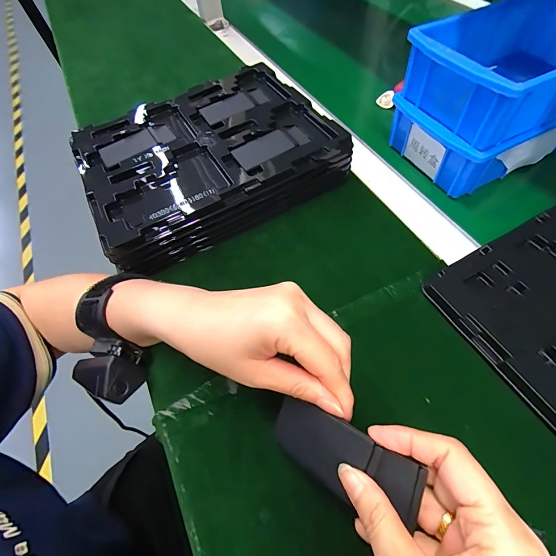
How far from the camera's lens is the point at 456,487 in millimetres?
141

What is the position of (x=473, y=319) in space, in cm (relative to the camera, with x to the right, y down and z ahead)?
(16.3, 3.5, 25.5)

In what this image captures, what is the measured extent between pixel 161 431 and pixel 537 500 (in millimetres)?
269

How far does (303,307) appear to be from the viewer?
182 millimetres

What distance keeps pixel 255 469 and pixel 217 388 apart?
0.218 feet

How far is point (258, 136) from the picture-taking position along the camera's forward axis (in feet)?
1.123

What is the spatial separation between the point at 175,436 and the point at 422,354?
212mm

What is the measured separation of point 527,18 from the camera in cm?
34.1

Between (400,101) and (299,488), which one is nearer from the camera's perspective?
(299,488)

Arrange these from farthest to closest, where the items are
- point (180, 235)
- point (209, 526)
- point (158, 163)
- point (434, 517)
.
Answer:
point (158, 163), point (180, 235), point (209, 526), point (434, 517)

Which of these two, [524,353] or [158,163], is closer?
[524,353]

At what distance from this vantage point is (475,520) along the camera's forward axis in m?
0.130

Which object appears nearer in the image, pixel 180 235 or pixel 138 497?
pixel 180 235

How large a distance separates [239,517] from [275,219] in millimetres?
269

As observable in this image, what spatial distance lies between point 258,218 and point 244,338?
0.191 m

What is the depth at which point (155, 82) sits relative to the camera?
510 millimetres

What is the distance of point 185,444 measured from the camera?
0.784 ft

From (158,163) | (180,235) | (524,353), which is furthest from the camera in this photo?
(158,163)

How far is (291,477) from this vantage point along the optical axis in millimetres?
219

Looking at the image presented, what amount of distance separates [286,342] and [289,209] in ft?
0.700

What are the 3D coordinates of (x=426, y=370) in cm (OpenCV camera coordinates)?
(12.1, 7.5, 25.1)

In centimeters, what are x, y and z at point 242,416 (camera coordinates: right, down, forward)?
(-2.9, 11.1, 24.5)

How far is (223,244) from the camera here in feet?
1.100
